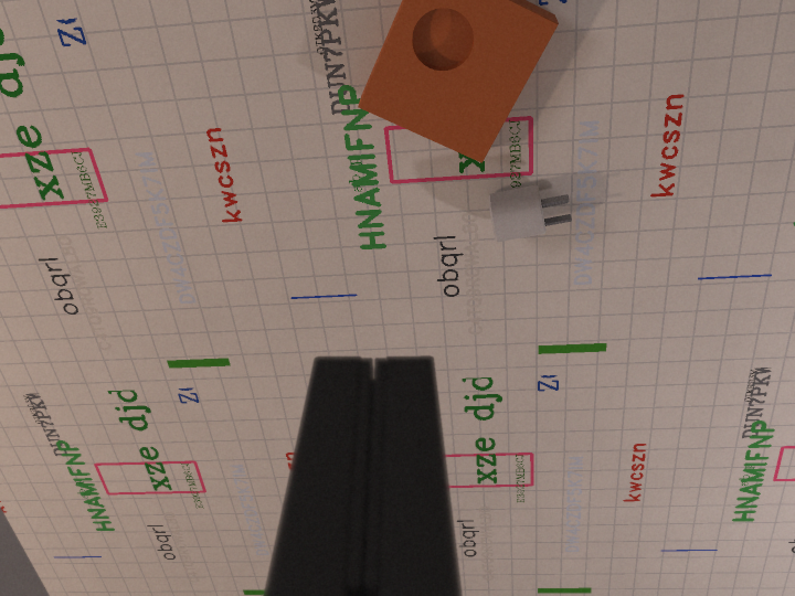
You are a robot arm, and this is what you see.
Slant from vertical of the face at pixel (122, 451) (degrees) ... 90
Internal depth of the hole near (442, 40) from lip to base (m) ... 0.007
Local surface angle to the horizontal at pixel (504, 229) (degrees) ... 1
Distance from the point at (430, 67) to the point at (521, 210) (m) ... 0.094
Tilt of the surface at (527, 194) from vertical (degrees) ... 2
